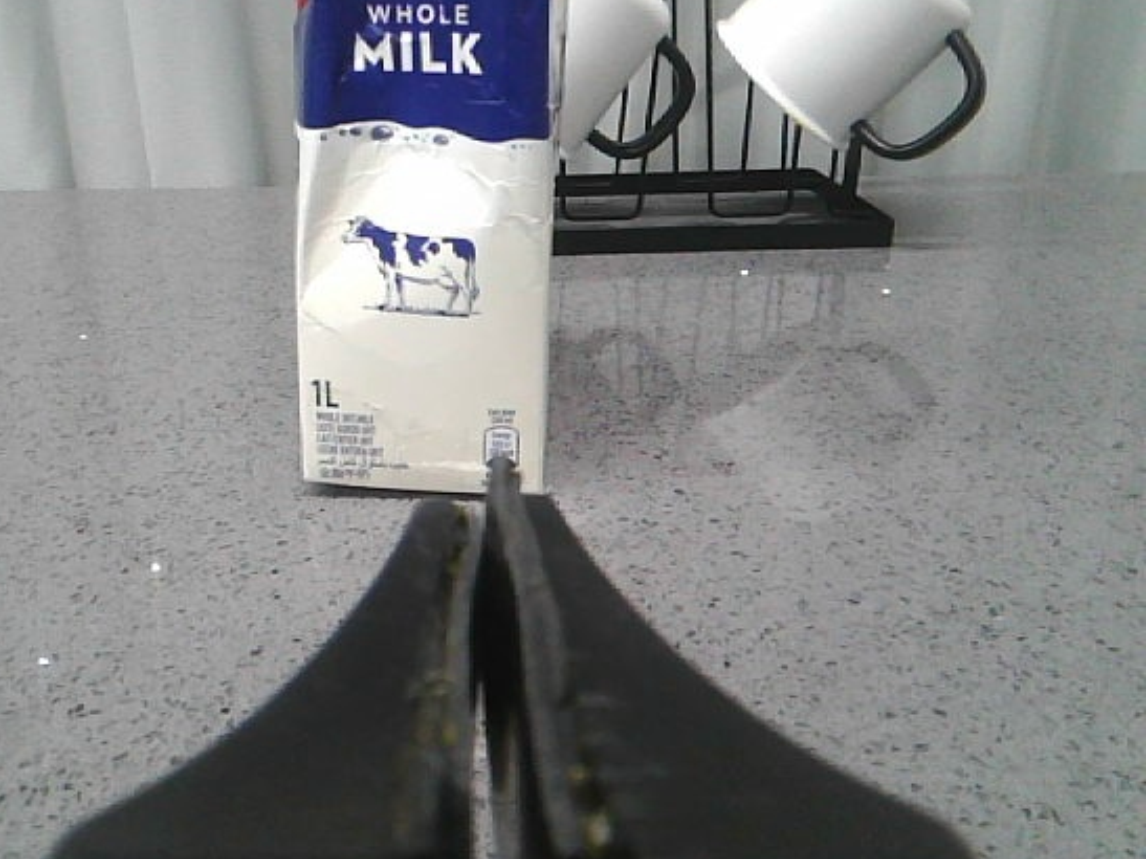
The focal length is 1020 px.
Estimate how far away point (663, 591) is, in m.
0.270
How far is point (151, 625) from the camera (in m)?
0.262
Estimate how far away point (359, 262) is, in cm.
28.9
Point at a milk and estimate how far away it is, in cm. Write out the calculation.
Location: (422, 187)
Edge pixels: (298, 184), (554, 184)
Size in the image = 554 - 298 = 256 px
Real size: about 7.1 cm
Distance = focal length * real size / size in the image = 1020 * 7.1 / 256 = 28.3 cm
